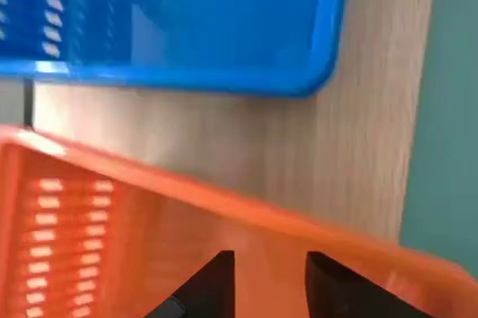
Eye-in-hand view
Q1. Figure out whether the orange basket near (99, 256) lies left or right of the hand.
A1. left

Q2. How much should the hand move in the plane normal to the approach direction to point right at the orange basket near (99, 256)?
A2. 7.7 centimeters left, then 2.9 centimeters down

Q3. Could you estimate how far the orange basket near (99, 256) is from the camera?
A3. 17.5 centimeters

